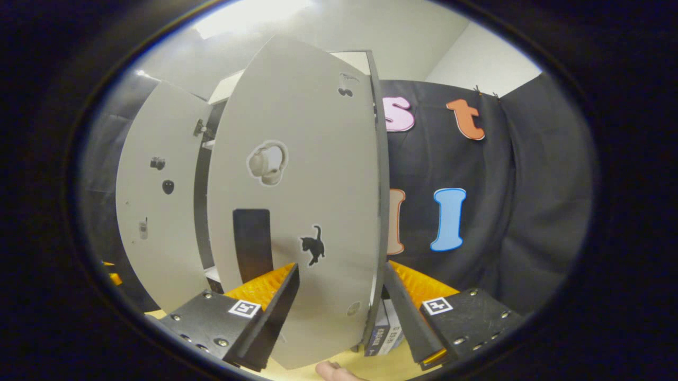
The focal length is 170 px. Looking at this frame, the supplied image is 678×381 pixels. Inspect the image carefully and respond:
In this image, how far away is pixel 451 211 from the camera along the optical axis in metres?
0.617

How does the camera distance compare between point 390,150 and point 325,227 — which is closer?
point 325,227

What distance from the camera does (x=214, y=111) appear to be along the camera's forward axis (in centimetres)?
37.5

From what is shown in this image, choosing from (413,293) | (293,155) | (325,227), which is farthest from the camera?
(325,227)

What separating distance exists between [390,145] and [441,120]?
30.8 centimetres

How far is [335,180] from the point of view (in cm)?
23.7

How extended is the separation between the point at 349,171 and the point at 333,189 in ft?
0.144

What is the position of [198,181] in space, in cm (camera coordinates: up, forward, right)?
(4.3, 37.1, -42.0)

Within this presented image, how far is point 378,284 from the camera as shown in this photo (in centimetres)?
29.1

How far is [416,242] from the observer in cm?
65.1

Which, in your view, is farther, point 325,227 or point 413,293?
point 325,227

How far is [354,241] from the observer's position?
0.853 feet

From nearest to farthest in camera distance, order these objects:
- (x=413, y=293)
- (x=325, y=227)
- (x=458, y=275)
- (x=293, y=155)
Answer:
(x=413, y=293) → (x=293, y=155) → (x=325, y=227) → (x=458, y=275)

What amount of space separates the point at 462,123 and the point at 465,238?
0.624 m

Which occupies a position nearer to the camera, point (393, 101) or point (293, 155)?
point (293, 155)

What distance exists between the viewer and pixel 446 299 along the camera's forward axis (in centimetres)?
6.5

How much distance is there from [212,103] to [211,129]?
115mm

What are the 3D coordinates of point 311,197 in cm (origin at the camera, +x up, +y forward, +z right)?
(-0.4, 21.1, -3.6)

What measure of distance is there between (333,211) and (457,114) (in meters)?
0.848

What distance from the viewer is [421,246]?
645mm

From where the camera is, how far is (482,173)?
574 mm

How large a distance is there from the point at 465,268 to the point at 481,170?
1.769 ft

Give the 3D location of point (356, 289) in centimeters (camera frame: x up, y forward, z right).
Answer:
(-19.7, 26.5, 2.9)
